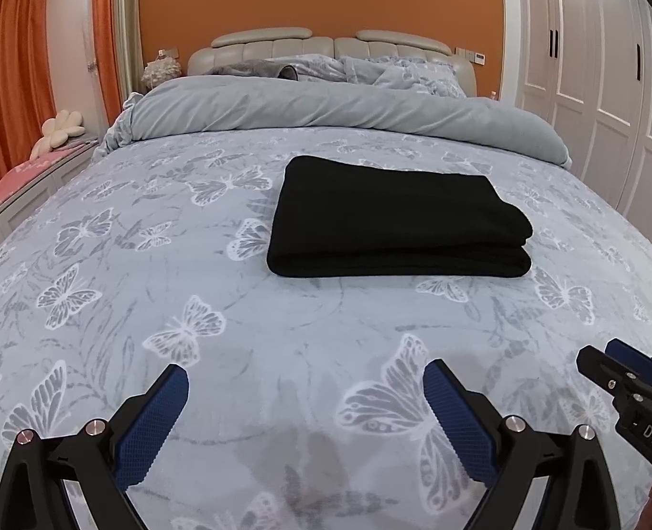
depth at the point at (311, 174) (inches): 15
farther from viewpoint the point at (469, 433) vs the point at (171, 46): point at (171, 46)
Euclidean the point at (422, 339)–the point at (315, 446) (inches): 5
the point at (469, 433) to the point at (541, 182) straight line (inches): 32
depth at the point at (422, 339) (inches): 9
